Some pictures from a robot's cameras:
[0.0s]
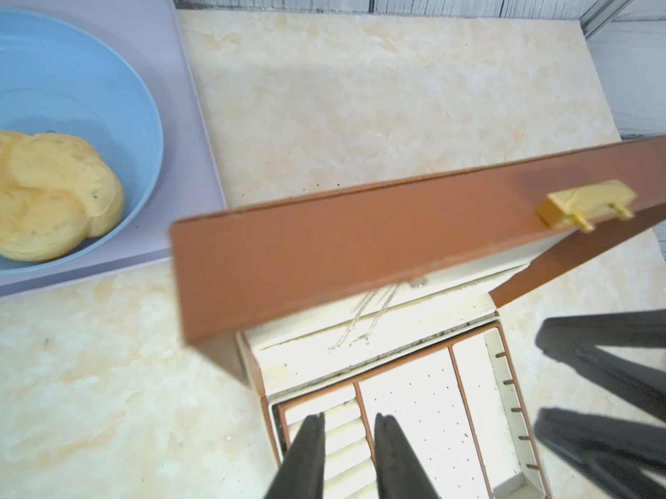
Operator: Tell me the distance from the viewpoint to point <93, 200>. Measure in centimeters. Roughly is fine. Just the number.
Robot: 21
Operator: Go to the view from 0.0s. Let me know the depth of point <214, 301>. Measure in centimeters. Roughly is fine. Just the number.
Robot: 6
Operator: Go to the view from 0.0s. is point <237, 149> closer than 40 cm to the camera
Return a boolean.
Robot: True
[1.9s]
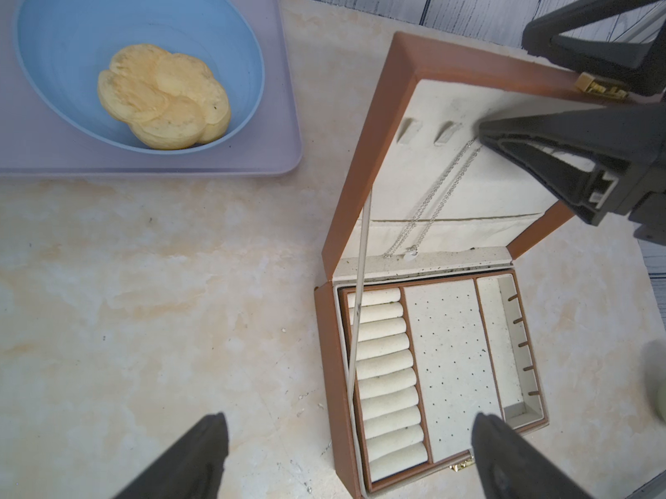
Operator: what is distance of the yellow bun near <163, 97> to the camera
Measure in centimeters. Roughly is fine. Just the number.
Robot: 26
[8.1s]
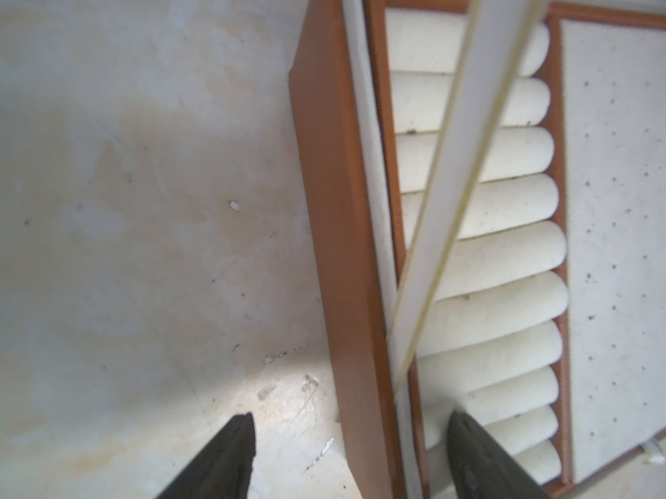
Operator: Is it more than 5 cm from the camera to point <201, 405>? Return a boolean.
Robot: True
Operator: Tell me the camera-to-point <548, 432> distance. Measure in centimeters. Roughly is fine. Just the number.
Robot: 9
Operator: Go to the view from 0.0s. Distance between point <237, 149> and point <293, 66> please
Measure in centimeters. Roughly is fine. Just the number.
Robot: 11
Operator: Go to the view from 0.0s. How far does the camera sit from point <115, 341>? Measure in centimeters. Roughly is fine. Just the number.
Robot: 23
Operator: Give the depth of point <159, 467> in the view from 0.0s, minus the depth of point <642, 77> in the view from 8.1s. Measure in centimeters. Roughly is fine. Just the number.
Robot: 12
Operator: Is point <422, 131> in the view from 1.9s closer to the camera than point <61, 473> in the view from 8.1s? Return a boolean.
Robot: False
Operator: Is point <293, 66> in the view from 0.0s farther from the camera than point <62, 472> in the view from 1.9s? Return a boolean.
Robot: True
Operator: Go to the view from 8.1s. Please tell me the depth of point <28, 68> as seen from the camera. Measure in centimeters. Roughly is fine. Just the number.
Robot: 9
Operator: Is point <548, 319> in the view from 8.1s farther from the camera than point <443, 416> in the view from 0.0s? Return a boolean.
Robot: False
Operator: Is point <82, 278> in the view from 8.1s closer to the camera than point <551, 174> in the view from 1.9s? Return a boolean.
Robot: True
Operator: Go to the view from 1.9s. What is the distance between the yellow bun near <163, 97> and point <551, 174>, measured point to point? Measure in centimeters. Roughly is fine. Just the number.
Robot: 30
